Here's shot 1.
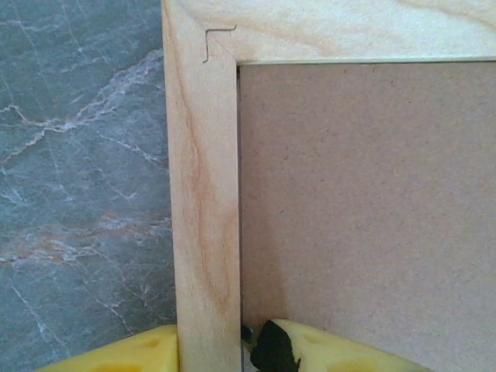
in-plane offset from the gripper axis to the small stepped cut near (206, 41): left by 0.6 centimetres, up by 7.3 centimetres
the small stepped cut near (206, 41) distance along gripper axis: 1.0 centimetres
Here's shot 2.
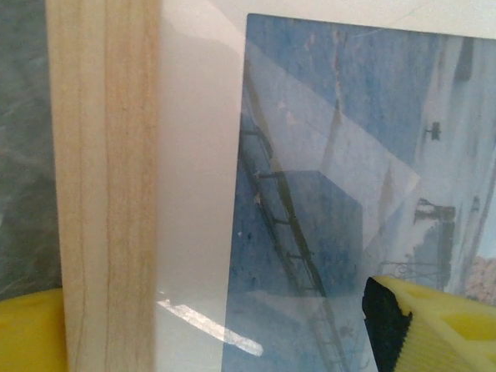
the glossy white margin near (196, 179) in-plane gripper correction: left by 0.9 centimetres, up by 3.3 centimetres
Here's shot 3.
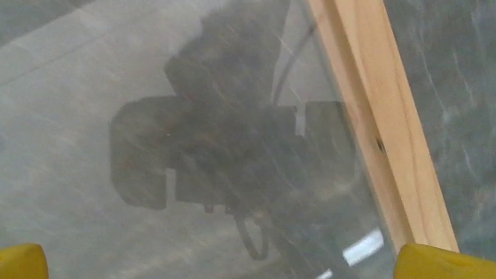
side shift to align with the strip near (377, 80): right by 5.8 centimetres
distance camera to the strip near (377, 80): 12.8 centimetres
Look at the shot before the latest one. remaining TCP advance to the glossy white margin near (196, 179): 0.8 centimetres
